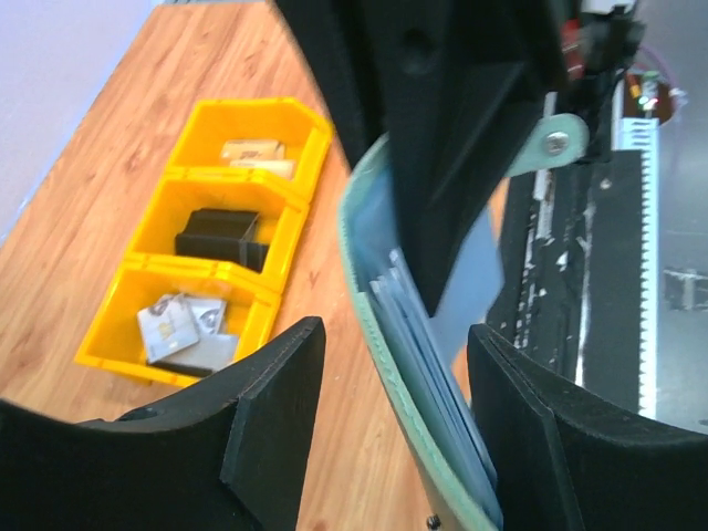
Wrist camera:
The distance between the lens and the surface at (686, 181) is 0.49 m.
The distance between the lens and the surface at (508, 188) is 0.55 m.
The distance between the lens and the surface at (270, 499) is 0.10 m.
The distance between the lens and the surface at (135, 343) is 0.56 m.
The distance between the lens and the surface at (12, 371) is 0.62 m.
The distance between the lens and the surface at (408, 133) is 0.12 m.
